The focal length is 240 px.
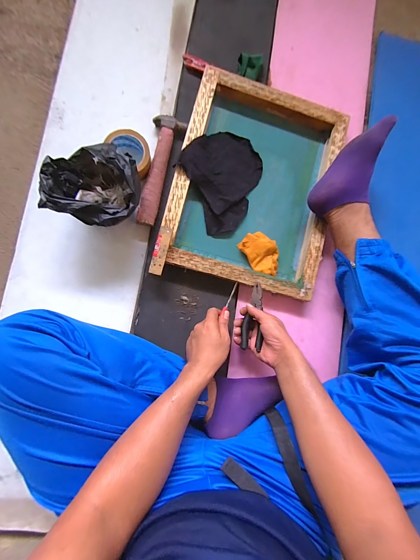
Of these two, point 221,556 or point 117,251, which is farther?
point 117,251

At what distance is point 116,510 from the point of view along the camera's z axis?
1.001ft

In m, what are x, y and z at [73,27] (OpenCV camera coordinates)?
(-0.306, -0.566, 0.547)

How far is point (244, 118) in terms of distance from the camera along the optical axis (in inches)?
23.38

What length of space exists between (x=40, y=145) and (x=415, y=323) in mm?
838

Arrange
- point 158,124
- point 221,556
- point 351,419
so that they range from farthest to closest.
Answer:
1. point 158,124
2. point 351,419
3. point 221,556

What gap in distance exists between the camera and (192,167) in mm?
543

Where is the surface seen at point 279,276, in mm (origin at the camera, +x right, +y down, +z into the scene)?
(171, -9, 601)

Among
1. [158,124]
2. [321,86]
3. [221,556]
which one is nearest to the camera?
[221,556]

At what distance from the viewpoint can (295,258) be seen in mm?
603

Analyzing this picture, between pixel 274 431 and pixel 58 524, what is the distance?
0.328 metres

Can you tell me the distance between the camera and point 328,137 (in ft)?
1.979

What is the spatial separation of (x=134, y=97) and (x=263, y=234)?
1.434 ft

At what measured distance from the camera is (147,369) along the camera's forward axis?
0.463 metres

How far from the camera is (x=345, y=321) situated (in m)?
0.590

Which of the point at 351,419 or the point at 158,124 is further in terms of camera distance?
the point at 158,124

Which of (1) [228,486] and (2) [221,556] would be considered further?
(1) [228,486]

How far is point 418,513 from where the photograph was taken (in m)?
0.574

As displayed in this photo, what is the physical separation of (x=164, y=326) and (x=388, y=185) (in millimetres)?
658

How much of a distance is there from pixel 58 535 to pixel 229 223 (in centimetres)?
56.3

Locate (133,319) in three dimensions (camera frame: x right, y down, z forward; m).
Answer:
(-0.173, 0.091, 0.554)

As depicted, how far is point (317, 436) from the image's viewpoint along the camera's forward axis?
36.9 cm

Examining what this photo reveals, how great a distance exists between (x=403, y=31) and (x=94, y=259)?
39.33 inches
